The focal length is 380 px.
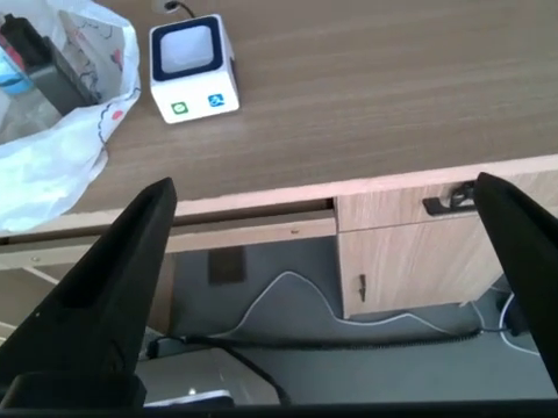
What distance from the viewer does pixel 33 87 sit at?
49.6 cm

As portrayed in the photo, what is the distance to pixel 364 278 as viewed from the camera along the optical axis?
2.258ft

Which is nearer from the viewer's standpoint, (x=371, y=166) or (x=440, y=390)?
(x=371, y=166)

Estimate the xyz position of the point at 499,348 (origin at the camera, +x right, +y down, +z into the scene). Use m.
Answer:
(0.602, 0.383, 1.003)

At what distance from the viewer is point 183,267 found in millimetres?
1214

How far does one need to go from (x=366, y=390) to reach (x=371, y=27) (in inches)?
34.83

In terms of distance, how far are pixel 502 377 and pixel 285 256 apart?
2.224 feet

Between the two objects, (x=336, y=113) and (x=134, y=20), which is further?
(x=134, y=20)

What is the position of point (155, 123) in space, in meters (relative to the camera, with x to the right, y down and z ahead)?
(-0.161, -0.112, 0.496)

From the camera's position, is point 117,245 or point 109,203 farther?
point 109,203

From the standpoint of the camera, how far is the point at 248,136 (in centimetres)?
46.0

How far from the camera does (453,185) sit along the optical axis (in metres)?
0.445

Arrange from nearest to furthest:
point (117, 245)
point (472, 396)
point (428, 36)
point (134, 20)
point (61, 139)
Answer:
point (117, 245) < point (61, 139) < point (428, 36) < point (134, 20) < point (472, 396)

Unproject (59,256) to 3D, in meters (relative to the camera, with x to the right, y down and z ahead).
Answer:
(-0.308, 0.066, 0.539)

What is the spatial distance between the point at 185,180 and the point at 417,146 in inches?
10.46

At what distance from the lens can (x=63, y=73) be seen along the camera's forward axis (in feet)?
1.450

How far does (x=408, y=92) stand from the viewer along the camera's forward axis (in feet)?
1.513

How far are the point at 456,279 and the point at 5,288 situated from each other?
99.8 cm

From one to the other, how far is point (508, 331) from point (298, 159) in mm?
941

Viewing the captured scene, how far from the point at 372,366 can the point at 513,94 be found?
82.0 centimetres

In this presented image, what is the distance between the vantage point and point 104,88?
1.708 feet

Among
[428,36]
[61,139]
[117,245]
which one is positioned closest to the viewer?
[117,245]

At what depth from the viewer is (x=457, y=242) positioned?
0.575 m
